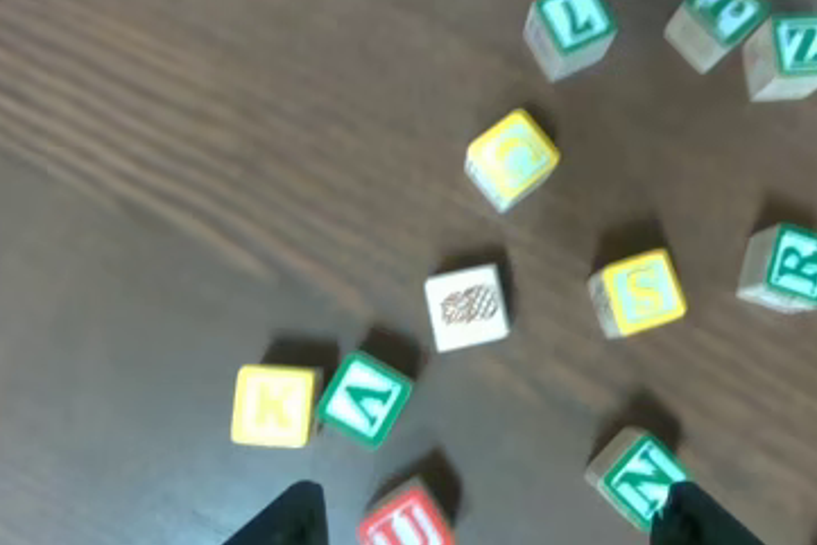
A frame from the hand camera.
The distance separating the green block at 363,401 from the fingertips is 21.3 cm.
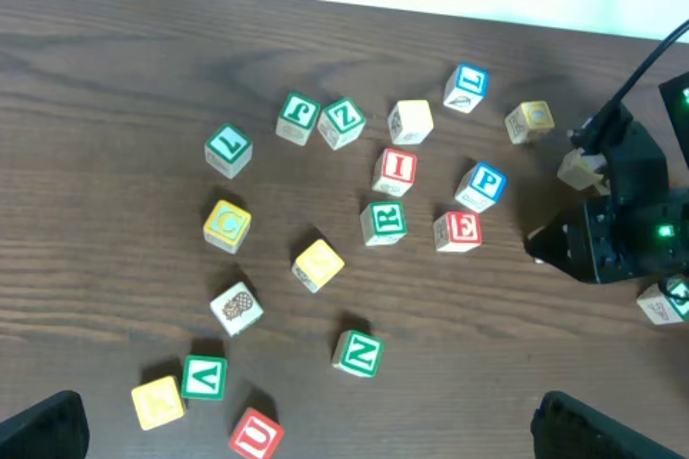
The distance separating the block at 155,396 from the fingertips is 27.0 cm.
